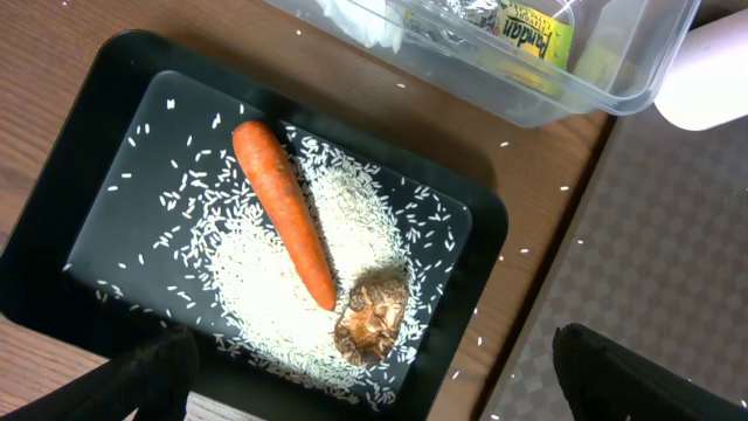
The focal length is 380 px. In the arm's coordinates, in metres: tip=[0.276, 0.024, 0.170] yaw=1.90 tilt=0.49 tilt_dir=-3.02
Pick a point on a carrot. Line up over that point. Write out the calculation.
Carrot: pixel (261, 156)
Going straight down, the gripper lands at: (346, 263)
Gap right in the picture ≈ -0.055 m
Gap up in the picture ≈ 0.070 m
Picture right, in the arm's axes = (cos(yaw), sin(yaw)) = (cos(1.90), sin(1.90)) = (-0.323, 0.946)
Picture up, in the arm's axes = (-sin(yaw), cos(yaw)) = (-0.946, -0.323)
Move = gap right × picture right + gap up × picture up = -0.055 × (-0.323, 0.946) + 0.070 × (-0.946, -0.323) = (-0.048, -0.075) m
New position = tip + move = (0.276, 0.024) + (-0.048, -0.075) = (0.228, -0.051) m
Length of the move = √((-0.048)² + (-0.075)²) = 0.089 m
Lined up before moving (within 0.02 m)? 0.089 ≥ 0.02, so no
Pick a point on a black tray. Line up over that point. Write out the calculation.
Black tray: pixel (42, 304)
Going straight down, the gripper lands at: (346, 263)
Gap right in the picture ≈ -0.192 m
Gap up in the picture ≈ -0.025 m
Picture right, in the arm's axes = (cos(yaw), sin(yaw)) = (cos(1.90), sin(1.90)) = (-0.323, 0.946)
Picture up, in the arm's axes = (-sin(yaw), cos(yaw)) = (-0.946, -0.323)
Move = gap right × picture right + gap up × picture up = -0.192 × (-0.323, 0.946) + (-0.025) × (-0.946, -0.323) = (0.086, -0.174) m
New position = tip + move = (0.276, 0.024) + (0.086, -0.174) = (0.362, -0.150) m
Length of the move = √(0.086² + (-0.174)²) = 0.194 m
Lined up before moving (within 0.02 m)? 0.194 ≥ 0.02, so no
